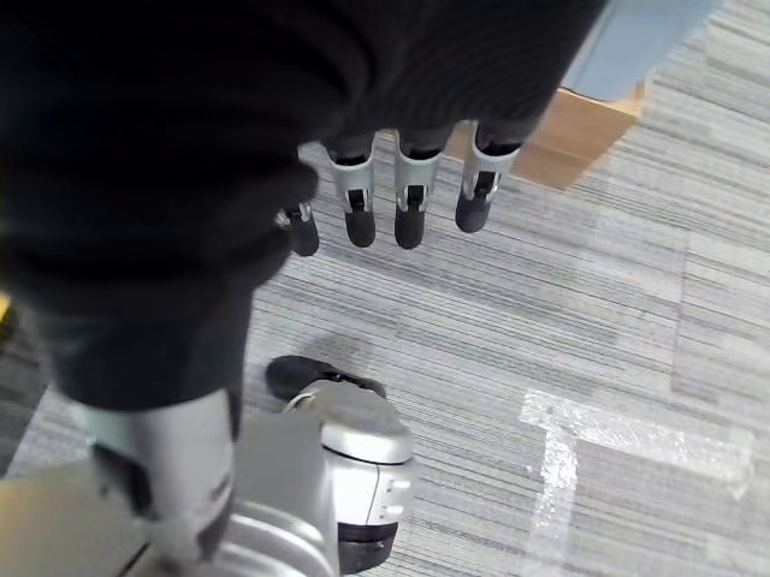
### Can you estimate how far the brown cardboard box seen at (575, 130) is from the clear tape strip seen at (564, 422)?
About 42.1cm.

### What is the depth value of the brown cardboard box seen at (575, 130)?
About 52.7cm.

